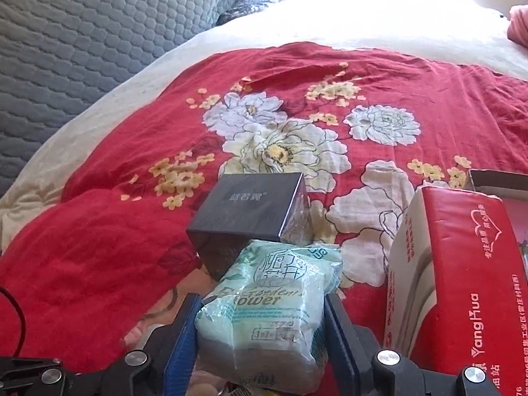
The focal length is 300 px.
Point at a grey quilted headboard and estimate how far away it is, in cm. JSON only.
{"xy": [52, 55], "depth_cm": 51.1}
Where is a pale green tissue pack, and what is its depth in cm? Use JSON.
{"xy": [261, 332], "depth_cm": 10.1}
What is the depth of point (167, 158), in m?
0.377
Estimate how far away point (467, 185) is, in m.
0.234
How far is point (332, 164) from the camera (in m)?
0.315
